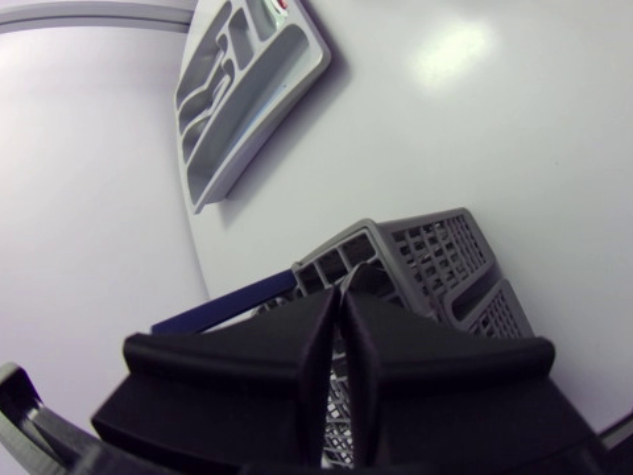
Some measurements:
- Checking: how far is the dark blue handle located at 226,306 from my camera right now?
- 144 mm
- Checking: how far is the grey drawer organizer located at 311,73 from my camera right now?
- 259 mm
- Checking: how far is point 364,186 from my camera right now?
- 274 mm
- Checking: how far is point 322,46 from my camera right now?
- 243 mm
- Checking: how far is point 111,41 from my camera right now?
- 697 mm
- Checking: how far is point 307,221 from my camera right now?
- 344 mm
